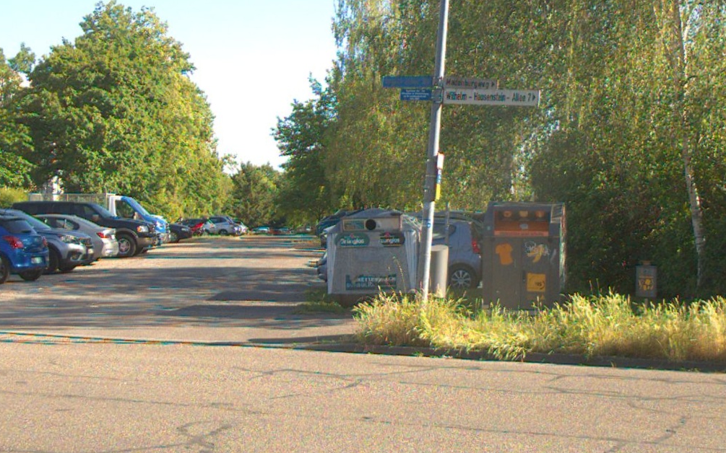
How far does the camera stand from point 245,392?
10949 mm

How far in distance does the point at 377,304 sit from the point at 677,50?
285 inches

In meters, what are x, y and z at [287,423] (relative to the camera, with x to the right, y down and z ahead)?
(-0.59, 1.47, 9.15)

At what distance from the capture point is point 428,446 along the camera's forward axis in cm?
812

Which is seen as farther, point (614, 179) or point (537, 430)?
point (614, 179)

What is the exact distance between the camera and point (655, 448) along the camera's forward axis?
27.4 feet

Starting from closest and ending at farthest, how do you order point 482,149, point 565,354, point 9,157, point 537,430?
point 537,430
point 565,354
point 482,149
point 9,157

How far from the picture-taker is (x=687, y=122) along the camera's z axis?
746 inches

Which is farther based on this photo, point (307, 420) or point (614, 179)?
point (614, 179)

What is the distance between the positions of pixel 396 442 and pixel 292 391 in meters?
2.85

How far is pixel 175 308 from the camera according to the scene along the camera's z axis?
20339 mm

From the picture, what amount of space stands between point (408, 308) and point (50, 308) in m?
7.80

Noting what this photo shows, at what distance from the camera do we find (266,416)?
942cm

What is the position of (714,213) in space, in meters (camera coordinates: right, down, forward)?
(6.19, -0.21, 20.64)

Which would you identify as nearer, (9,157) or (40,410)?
(40,410)

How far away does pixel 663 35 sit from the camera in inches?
694

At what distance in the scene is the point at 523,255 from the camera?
18363mm

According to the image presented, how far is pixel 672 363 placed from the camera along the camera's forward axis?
1406 centimetres

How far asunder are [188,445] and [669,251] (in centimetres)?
1530

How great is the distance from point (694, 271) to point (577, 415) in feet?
37.0

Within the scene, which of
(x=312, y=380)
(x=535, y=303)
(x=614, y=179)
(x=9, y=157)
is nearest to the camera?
(x=312, y=380)

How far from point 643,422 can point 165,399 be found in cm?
406

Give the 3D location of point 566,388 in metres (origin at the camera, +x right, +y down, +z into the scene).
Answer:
(2.04, 1.55, 11.76)
